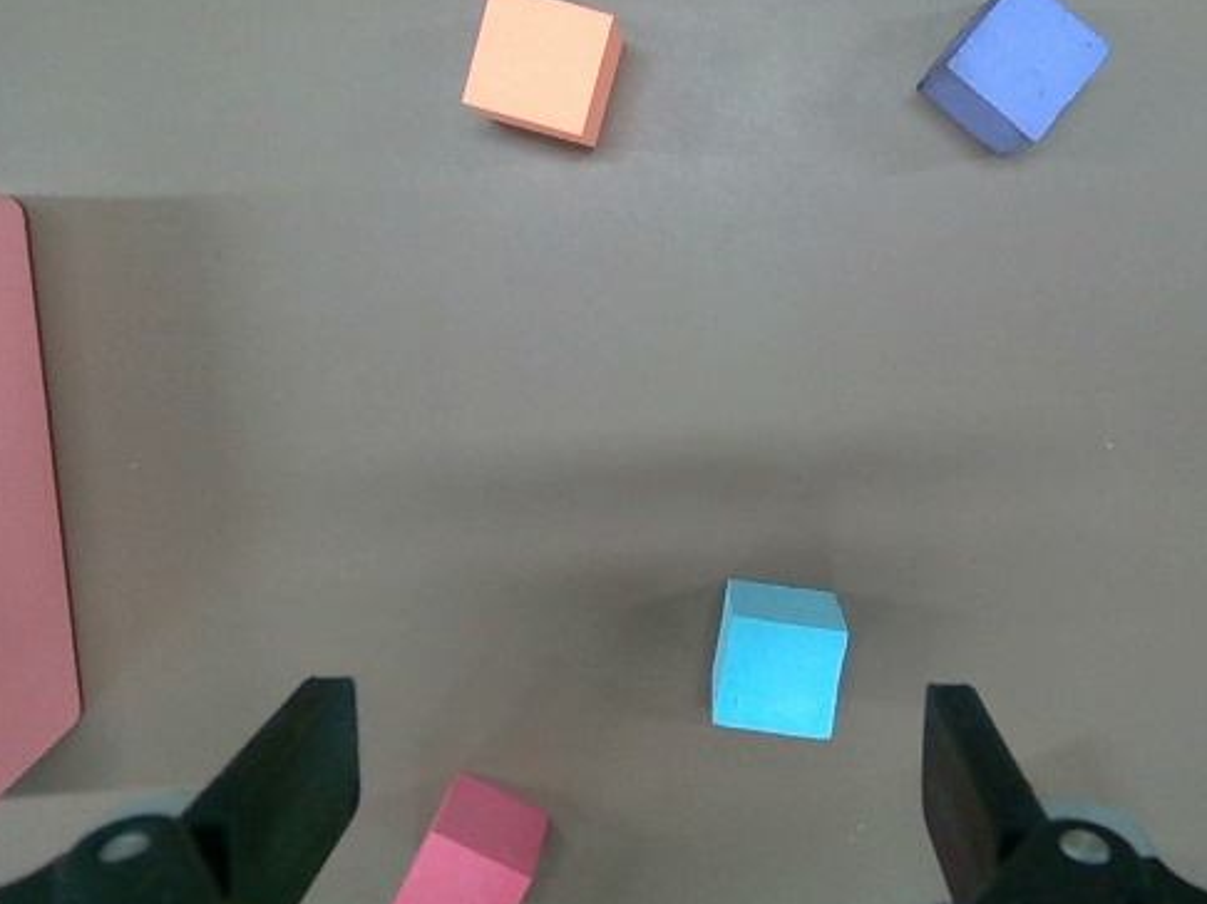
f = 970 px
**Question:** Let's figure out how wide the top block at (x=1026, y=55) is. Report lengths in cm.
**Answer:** About 7.3 centimeters.

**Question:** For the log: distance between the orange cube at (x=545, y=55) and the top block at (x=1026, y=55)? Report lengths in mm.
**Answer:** Around 229 millimeters.

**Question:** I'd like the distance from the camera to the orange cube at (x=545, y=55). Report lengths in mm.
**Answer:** 451 millimeters, roughly.

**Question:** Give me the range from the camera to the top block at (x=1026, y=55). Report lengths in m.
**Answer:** 0.458 meters, roughly.

